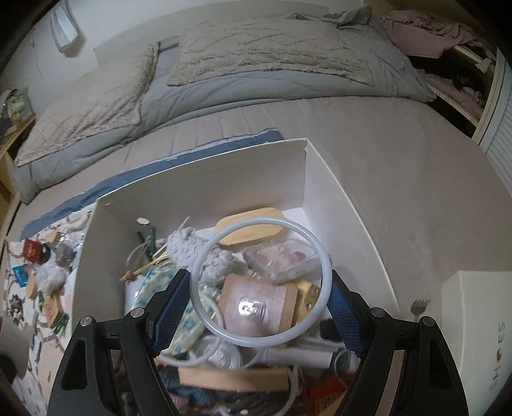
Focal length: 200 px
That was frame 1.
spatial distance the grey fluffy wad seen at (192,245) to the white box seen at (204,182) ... 7 centimetres
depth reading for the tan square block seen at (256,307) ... 17 centimetres
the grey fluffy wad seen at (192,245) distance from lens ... 20 centimetres
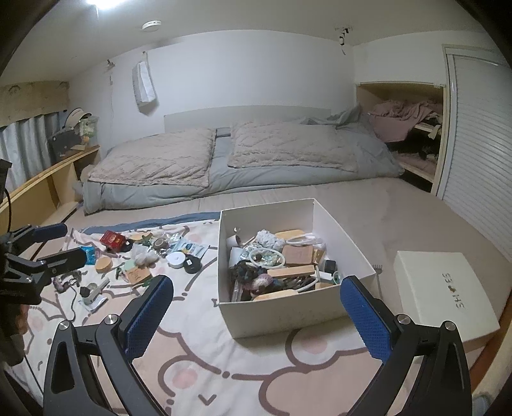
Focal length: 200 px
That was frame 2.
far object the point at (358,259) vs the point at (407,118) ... the point at (407,118)
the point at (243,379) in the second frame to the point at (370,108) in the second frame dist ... 173 centimetres
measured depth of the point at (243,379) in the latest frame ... 24 centimetres
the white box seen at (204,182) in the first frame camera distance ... 21 centimetres
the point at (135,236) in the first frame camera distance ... 25 centimetres
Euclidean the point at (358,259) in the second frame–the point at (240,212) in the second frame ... 32 centimetres
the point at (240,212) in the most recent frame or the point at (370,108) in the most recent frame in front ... the point at (240,212) in the most recent frame
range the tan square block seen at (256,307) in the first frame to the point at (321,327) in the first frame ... 7 centimetres
